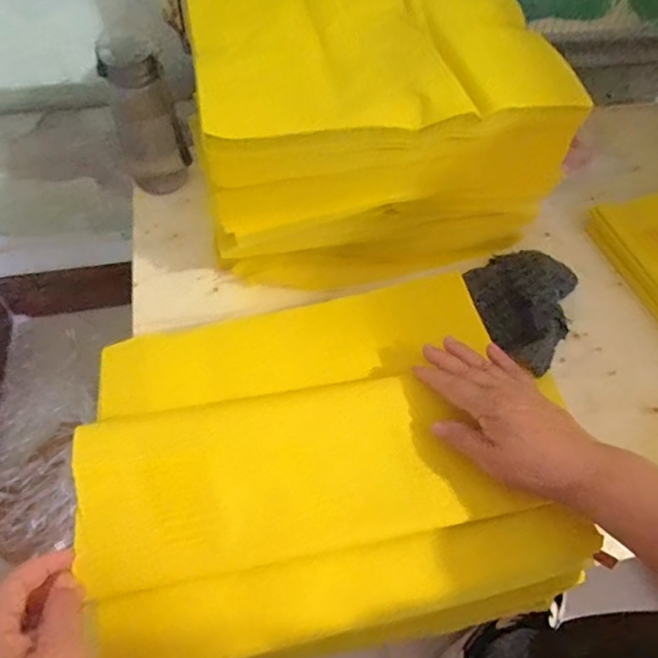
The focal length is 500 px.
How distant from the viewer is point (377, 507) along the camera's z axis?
384mm

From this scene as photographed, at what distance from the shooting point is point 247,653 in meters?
0.327

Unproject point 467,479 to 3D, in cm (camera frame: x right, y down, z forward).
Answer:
(10.5, 11.4, 38.9)

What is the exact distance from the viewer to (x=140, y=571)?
0.348 metres

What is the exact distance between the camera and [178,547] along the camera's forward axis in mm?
359

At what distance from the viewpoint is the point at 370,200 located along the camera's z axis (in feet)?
1.696

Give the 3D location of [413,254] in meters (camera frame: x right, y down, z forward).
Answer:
(0.101, -0.089, 0.602)

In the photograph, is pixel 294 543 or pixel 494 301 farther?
pixel 494 301

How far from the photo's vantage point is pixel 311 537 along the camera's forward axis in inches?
14.58

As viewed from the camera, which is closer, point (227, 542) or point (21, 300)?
point (227, 542)

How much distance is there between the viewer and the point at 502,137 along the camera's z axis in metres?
0.466

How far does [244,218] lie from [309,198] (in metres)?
0.070

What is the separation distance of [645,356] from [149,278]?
0.551m

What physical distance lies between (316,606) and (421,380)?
18.6 cm

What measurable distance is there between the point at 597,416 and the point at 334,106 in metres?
0.392

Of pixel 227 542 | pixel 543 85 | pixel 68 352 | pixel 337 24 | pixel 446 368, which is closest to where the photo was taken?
pixel 227 542

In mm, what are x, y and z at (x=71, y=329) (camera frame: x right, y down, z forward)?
(-522, 1, 1005)

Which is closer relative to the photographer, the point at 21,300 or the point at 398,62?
the point at 398,62

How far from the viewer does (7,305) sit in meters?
0.985

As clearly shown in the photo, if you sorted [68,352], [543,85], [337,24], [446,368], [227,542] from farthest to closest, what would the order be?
[68,352]
[337,24]
[543,85]
[446,368]
[227,542]

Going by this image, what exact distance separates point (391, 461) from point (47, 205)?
0.763m

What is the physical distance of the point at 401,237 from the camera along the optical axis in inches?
22.70
